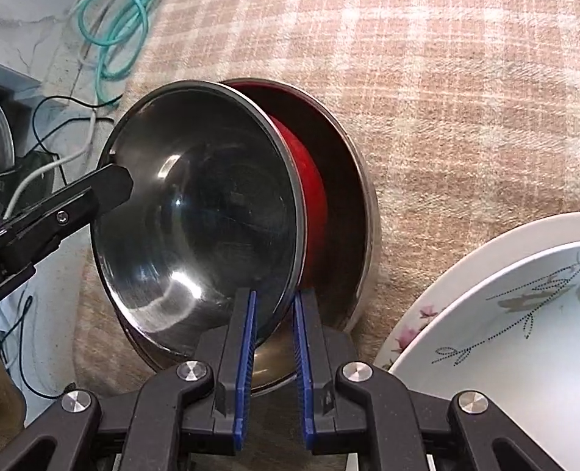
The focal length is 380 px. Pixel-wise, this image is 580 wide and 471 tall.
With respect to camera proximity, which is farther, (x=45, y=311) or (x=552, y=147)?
(x=45, y=311)

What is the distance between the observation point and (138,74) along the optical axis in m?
0.300

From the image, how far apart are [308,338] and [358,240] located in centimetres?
4.8

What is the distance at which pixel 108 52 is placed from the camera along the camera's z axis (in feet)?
1.334

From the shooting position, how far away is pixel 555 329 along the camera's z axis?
0.124m

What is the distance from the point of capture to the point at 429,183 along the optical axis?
184mm

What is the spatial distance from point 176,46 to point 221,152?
0.616ft

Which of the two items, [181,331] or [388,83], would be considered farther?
[388,83]

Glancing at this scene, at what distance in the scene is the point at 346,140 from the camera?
0.134 metres

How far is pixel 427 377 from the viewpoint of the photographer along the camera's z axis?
0.446 feet

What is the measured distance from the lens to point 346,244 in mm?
133

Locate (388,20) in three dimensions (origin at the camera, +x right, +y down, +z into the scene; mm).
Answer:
(63, -132, 201)

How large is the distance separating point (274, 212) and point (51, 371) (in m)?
0.410

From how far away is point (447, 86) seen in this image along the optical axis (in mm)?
181

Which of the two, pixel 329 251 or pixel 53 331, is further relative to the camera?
pixel 53 331

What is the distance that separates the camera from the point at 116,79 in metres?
0.385

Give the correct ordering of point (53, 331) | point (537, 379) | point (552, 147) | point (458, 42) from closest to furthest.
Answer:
point (537, 379)
point (552, 147)
point (458, 42)
point (53, 331)

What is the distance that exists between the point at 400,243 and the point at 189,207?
0.354 feet

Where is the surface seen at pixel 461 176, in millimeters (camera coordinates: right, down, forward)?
(87, -28, 175)

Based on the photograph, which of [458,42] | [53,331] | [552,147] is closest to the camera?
[552,147]

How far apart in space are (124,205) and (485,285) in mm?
161

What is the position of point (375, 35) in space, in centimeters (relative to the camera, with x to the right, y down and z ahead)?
(5.4, -12.1, 20.4)

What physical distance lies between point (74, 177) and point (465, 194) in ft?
1.359
